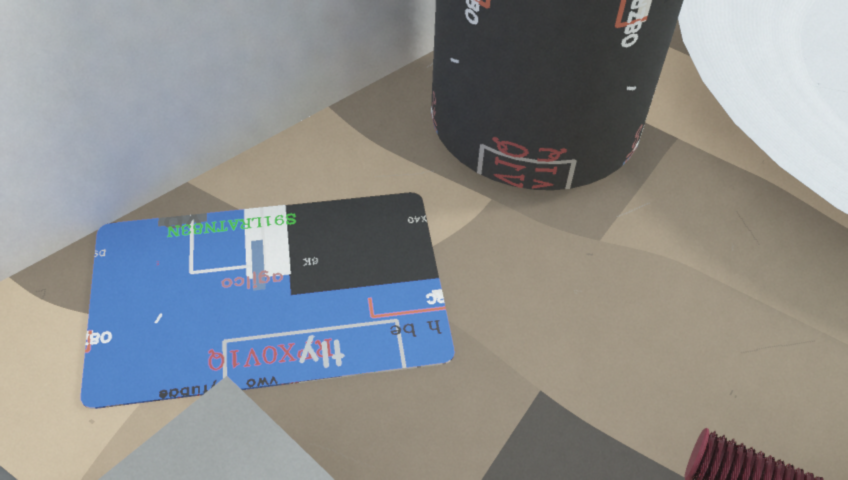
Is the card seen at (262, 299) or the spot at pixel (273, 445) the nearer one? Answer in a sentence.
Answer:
The spot at pixel (273, 445) is closer.
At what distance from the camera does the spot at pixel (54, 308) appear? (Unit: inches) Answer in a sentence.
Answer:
I'd say 8 inches.
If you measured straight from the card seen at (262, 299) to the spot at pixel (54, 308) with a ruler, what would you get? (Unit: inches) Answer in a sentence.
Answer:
That's roughly 2 inches.
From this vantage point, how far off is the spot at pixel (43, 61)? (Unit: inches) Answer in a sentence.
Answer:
It's roughly 7 inches from the lens.
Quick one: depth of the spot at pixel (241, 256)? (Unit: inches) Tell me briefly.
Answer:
9 inches, roughly.
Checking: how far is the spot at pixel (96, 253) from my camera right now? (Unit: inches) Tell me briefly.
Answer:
9 inches, roughly.
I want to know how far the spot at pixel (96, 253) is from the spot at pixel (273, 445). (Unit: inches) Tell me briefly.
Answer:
Close to 4 inches.
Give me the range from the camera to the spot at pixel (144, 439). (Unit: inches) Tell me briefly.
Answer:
7 inches from the camera.
